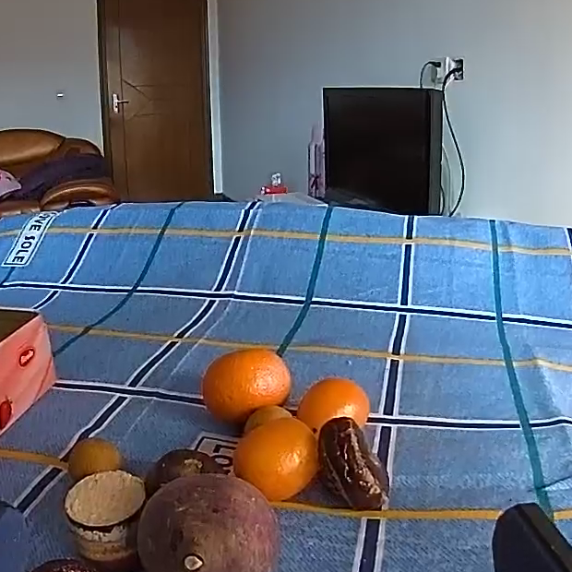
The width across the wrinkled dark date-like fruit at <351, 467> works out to 2.4 cm.
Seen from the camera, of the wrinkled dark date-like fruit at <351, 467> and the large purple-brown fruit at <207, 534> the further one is the wrinkled dark date-like fruit.
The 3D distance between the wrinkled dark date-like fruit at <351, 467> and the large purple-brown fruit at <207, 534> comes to 7.7 cm.
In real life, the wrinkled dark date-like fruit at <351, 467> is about 4.3 cm long.
